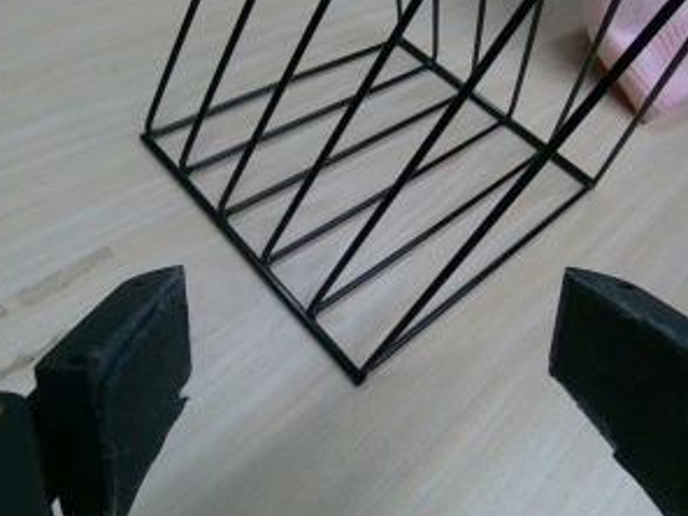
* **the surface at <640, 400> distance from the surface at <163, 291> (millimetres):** 77
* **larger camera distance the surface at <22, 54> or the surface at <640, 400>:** surface at <22, 54>
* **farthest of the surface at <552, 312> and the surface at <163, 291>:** surface at <552, 312>
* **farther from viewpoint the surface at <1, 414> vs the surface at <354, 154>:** surface at <354, 154>
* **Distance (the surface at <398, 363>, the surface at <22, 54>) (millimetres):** 260
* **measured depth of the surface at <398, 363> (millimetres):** 207
